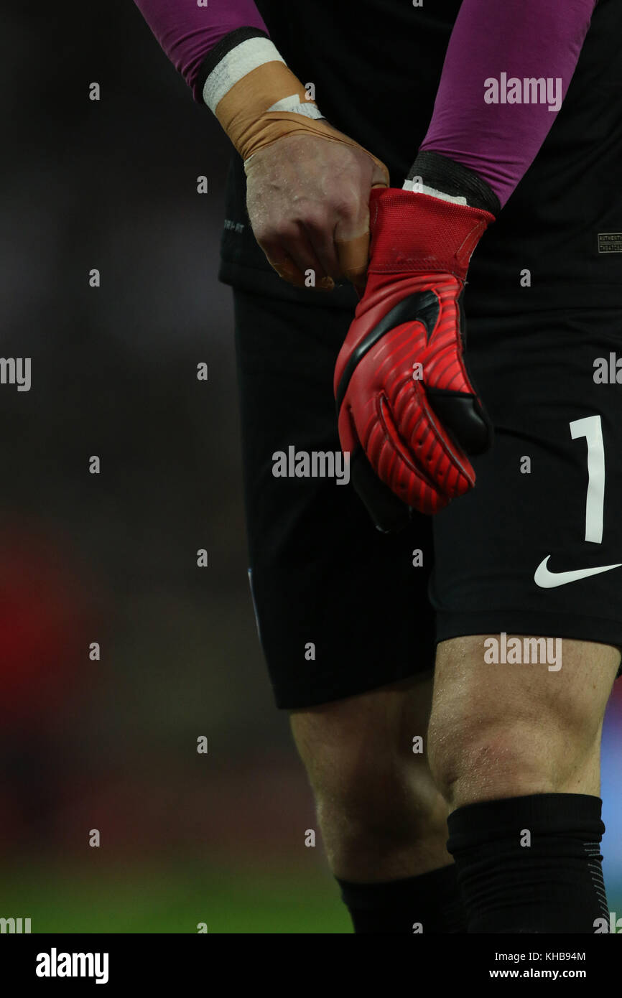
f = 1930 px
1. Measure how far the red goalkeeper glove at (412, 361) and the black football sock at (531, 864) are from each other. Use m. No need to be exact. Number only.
0.4
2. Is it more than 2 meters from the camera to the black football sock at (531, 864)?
Nope
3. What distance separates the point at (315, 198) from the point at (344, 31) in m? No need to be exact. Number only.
0.3
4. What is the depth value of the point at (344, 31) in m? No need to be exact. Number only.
1.6
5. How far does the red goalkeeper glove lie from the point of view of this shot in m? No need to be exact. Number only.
1.4
